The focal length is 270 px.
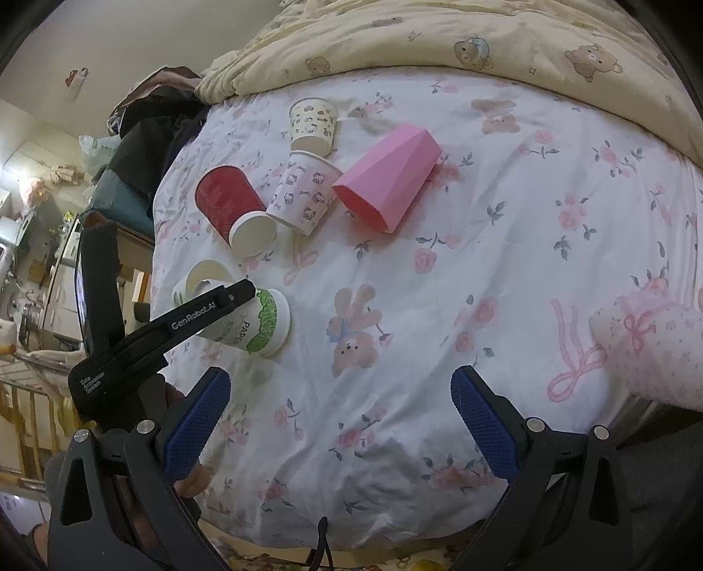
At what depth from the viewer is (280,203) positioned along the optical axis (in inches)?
9.77

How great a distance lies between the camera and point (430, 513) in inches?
5.60

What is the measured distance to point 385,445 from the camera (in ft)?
0.568

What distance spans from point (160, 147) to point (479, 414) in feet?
3.634

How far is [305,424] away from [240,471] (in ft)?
0.351

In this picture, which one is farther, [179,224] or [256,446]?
[179,224]

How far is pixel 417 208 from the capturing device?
23.3cm

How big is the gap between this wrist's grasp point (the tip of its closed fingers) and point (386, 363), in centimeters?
8.1

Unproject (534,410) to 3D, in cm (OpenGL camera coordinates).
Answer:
(12.1, -7.3, -12.5)

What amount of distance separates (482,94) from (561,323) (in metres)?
0.258

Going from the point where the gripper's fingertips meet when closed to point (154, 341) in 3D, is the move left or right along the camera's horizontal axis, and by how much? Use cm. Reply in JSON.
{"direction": "left", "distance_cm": 10.7}

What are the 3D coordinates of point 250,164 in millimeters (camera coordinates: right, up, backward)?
(-158, 223, -416)

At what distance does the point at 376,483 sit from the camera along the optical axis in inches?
6.67

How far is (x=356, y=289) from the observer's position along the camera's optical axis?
241 mm

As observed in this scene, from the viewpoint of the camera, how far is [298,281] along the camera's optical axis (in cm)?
28.0

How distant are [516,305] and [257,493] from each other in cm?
28.4

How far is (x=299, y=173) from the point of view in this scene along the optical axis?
0.242 m

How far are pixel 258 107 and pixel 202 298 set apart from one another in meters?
0.546

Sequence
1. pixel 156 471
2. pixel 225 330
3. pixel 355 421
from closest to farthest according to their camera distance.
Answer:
1. pixel 156 471
2. pixel 355 421
3. pixel 225 330

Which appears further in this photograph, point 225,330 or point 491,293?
point 225,330

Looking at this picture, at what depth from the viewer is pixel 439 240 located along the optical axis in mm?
213

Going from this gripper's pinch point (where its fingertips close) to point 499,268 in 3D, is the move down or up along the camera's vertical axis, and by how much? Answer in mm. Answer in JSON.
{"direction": "up", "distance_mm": 54}

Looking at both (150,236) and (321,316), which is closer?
(321,316)

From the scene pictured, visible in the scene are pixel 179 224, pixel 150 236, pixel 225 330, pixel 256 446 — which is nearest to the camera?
pixel 225 330

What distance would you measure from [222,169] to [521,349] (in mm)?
393

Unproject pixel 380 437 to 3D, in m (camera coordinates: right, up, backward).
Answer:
(0.029, -0.106, -0.177)

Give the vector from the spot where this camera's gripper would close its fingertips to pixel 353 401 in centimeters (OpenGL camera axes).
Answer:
(0.9, -4.9, -7.2)
